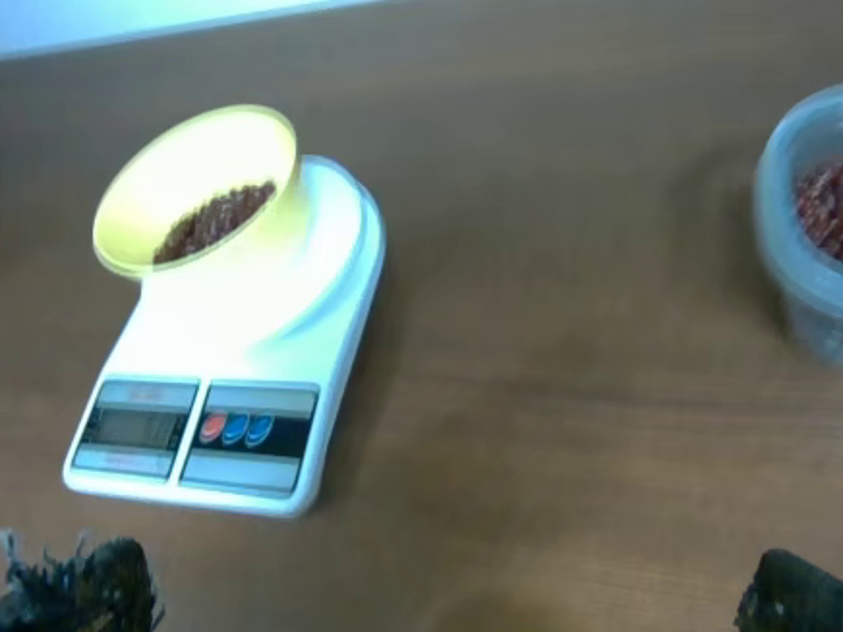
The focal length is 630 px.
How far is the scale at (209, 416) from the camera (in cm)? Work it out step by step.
Real size: about 21.9 cm
Edge pixels: (204, 506), (257, 108)
Apparent size = sqrt((257 - 204)^2 + (506 - 108)^2) = 402 px
Distance = focal length * real size / apparent size = 630 * 21.9 / 402 = 34.3 cm
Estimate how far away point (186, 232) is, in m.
0.38
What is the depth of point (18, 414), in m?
0.40
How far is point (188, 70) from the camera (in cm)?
59.4
